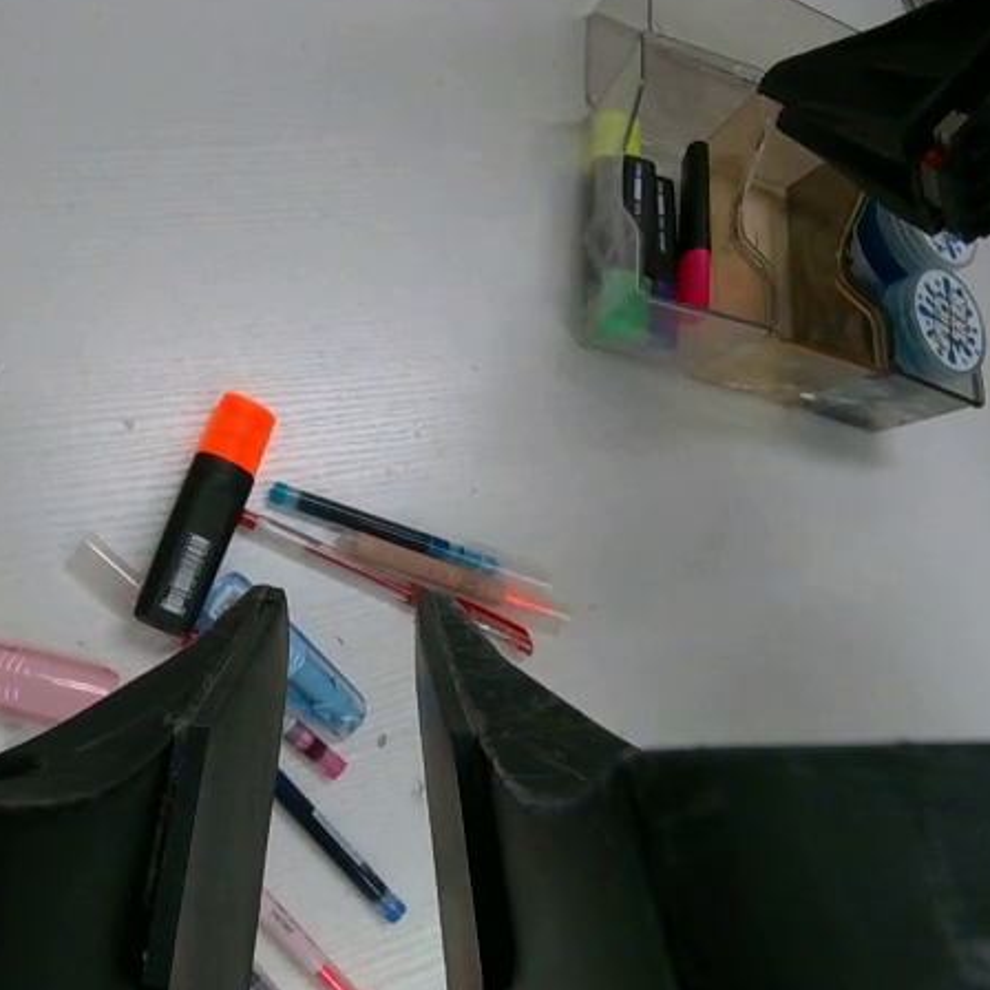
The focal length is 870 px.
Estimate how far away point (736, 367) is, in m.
0.47
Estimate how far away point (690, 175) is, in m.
0.49
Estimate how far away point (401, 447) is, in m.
0.41
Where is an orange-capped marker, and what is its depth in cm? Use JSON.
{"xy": [199, 522], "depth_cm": 34.3}
